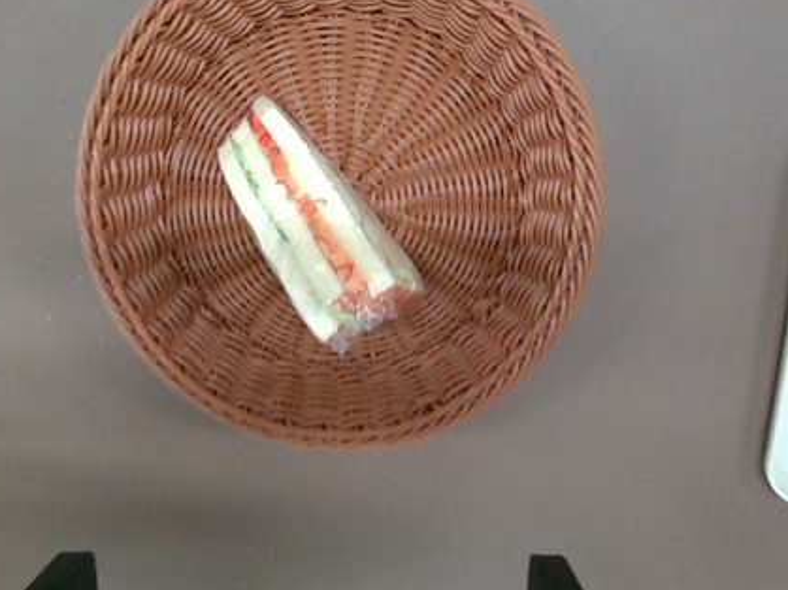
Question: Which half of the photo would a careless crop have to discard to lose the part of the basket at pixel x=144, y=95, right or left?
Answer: left

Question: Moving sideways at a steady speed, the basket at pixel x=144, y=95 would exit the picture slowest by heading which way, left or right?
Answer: right

